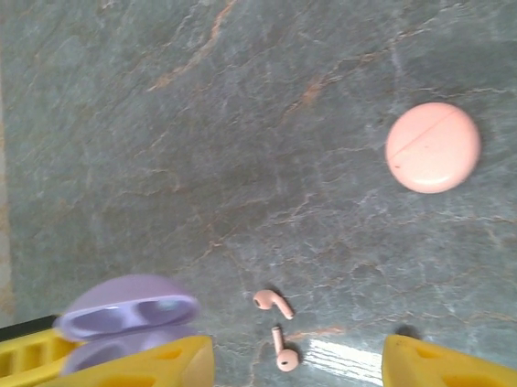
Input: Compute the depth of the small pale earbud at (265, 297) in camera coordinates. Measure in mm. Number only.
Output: 271
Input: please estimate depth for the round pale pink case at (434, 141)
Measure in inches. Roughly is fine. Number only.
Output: 7
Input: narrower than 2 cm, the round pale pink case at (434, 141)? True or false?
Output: false
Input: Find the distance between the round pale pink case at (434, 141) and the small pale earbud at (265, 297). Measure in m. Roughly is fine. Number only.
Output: 0.16
